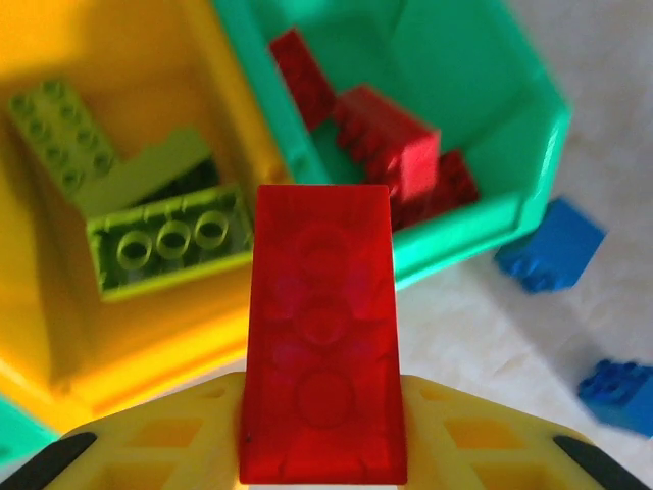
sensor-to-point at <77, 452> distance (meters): 0.06
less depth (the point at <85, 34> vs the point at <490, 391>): point at <85, 34>
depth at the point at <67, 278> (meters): 0.19
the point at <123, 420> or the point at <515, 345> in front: point at <123, 420>
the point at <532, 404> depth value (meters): 0.22
